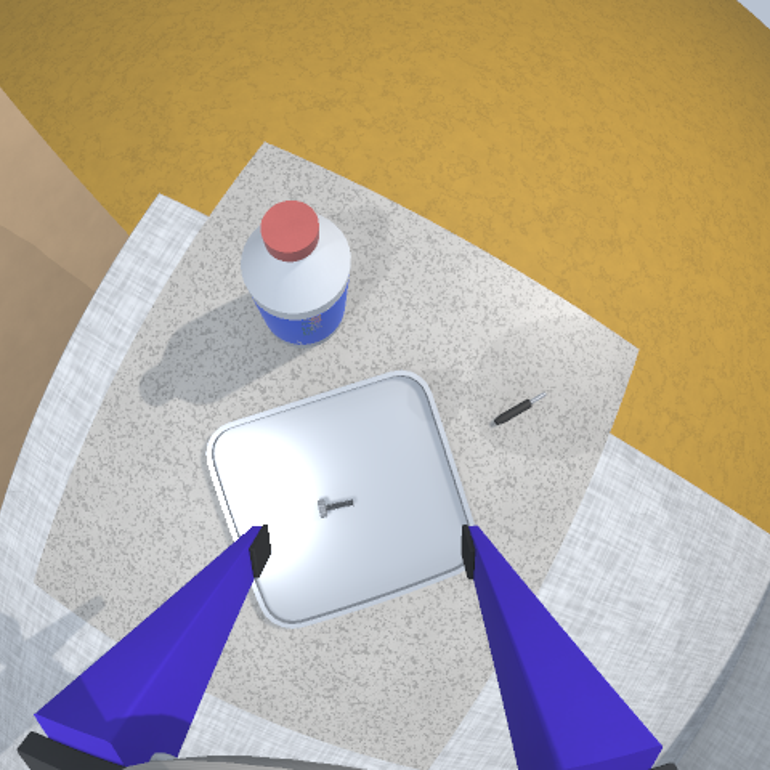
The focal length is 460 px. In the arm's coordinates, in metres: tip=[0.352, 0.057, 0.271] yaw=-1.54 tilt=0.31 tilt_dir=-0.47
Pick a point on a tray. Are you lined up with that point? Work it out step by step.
Tray: at (336, 462)
Where the gripper would land: (342, 475)
Gap right in the image ≈ -0.005 m
Gap up in the image ≈ 0.011 m
Image right, in the arm's axes = (cos(yaw), sin(yaw)) = (cos(-1.54), sin(-1.54)) = (0.031, -1.000)
Image up, in the arm's axes = (-sin(yaw), cos(yaw)) = (1.000, 0.031)
Move = gap right × image right + gap up × image up = -0.005 × (0.031, -1.000) + 0.011 × (1.000, 0.031) = (0.011, 0.005) m
New position = tip + move = (0.352, 0.057) + (0.011, 0.005) = (0.363, 0.062) m
Length of the move = √(0.011² + 0.005²) = 0.012 m
Lined up (within 0.02 m)? 0.012 < 0.02, so yes
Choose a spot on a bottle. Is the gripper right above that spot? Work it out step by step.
Bottle: at (297, 273)
Where the gripper would land: (342, 475)
Gap right in the image ≈ -0.027 m
Gap up in the image ≈ 0.120 m
Image right, in the arm's axes = (cos(yaw), sin(yaw)) = (cos(-1.54), sin(-1.54)) = (0.031, -1.000)
Image up, in the arm's axes = (-sin(yaw), cos(yaw)) = (1.000, 0.031)
Move = gap right × image right + gap up × image up = -0.027 × (0.031, -1.000) + 0.120 × (1.000, 0.031) = (0.119, 0.031) m
New position = tip + move = (0.352, 0.057) + (0.119, 0.031) = (0.471, 0.088) m
Length of the move = √(0.119² + 0.031²) = 0.123 m
Lined up (within 0.02 m)? 0.123 ≥ 0.02, so no
